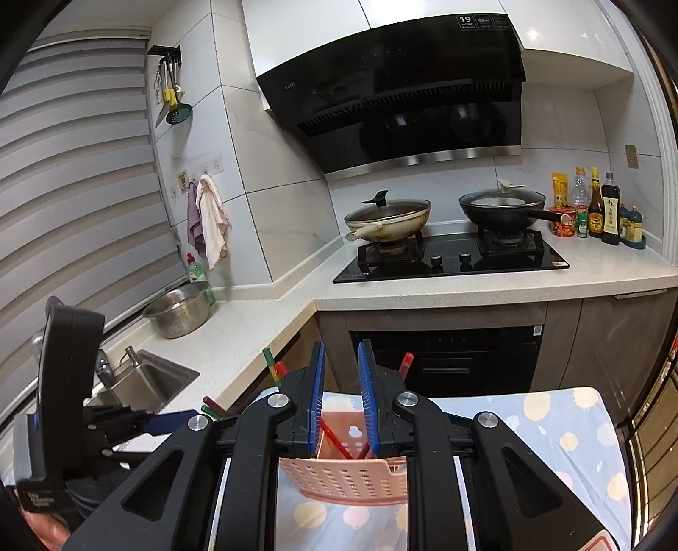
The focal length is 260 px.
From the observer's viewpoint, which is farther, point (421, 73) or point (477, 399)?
point (421, 73)

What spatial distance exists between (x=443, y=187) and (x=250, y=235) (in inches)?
32.14

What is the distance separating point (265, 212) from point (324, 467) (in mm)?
770

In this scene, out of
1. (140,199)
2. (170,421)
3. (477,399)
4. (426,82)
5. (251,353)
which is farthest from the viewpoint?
(140,199)

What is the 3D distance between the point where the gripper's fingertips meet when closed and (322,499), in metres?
0.294

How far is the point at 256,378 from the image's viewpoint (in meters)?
0.547

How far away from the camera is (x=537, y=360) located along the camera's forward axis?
23.54 inches

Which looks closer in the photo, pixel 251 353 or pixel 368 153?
pixel 251 353

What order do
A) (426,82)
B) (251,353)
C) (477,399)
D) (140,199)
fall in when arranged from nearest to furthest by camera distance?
(477,399) < (251,353) < (426,82) < (140,199)

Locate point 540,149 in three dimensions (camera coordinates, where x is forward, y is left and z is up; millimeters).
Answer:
(765, -857, 580)

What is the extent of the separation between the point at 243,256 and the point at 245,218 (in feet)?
0.449

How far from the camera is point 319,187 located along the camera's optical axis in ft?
3.788

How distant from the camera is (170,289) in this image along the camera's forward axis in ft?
3.020

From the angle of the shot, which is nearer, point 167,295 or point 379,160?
point 167,295

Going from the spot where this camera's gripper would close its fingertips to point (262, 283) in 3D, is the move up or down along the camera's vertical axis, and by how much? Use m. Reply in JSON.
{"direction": "up", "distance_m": 0.042}

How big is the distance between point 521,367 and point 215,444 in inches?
32.95

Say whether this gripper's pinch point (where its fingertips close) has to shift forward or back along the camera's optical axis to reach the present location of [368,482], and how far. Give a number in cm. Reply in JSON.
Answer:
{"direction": "forward", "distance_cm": 9.4}

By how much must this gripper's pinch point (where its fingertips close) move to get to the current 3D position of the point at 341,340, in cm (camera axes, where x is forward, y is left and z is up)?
(70.5, -0.2, -14.2)

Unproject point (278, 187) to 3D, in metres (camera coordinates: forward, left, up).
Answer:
(0.880, 0.222, 0.350)

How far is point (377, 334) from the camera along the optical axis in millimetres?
772

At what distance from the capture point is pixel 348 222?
0.899m

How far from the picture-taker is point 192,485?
1.67 inches

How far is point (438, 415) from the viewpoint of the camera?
2.73 inches

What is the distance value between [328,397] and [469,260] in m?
0.554

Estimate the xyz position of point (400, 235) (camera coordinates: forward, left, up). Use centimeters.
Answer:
(84.8, -19.9, 16.5)

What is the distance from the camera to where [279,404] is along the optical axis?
0.247 feet

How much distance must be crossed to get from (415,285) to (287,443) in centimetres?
67.9
